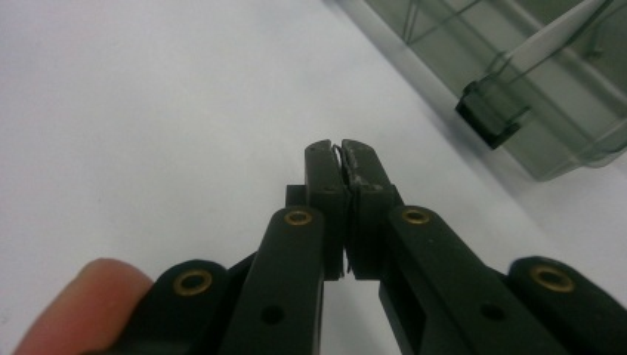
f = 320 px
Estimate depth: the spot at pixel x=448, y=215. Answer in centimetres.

14.7 cm

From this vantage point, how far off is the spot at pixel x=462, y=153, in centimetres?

15.4 cm

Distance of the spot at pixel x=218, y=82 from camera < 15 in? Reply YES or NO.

YES

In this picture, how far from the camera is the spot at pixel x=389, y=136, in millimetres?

160 mm

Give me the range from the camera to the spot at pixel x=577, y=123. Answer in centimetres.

15.2 cm

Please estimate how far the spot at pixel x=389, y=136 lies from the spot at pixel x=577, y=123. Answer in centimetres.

8.8 cm

